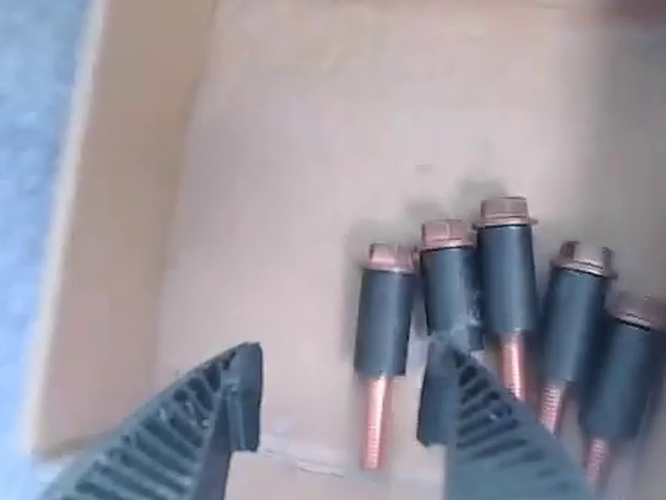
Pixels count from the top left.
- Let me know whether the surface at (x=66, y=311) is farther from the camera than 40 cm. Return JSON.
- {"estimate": false}
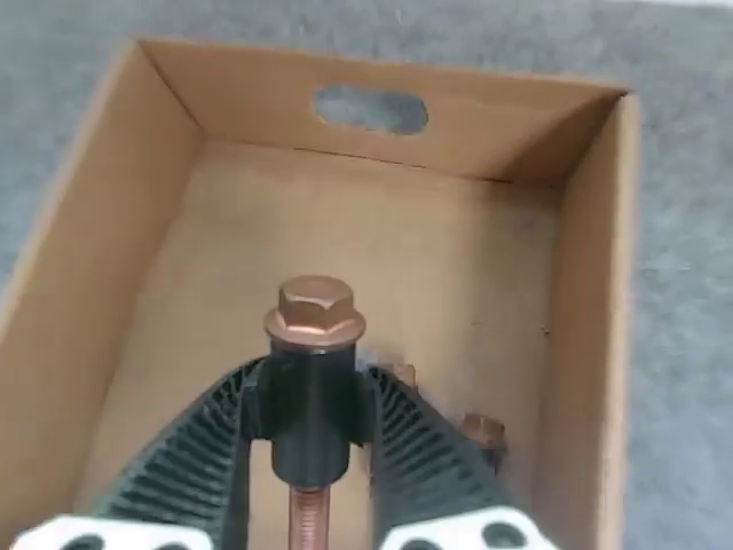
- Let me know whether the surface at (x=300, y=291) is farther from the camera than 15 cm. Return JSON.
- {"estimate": false}
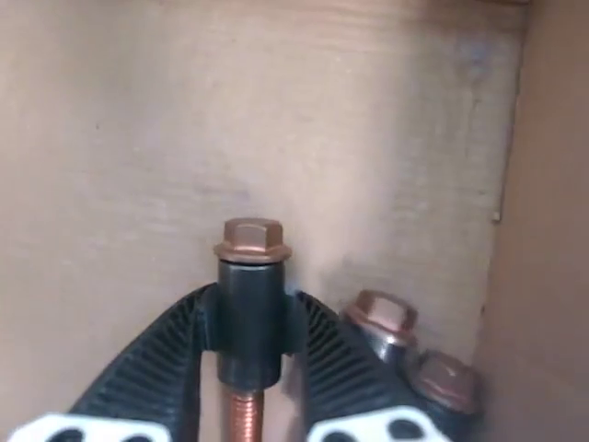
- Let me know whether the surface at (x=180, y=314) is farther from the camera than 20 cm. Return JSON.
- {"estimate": false}
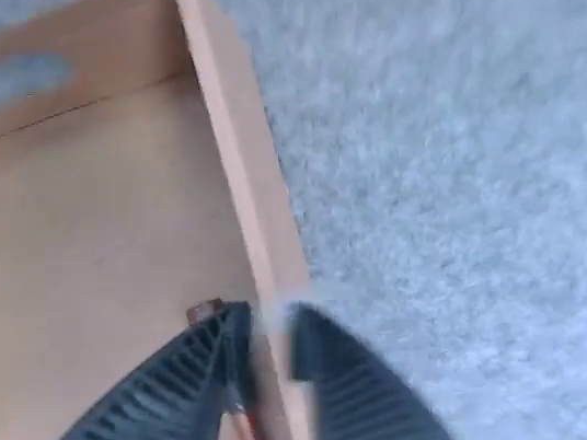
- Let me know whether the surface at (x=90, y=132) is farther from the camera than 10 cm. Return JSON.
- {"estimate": true}
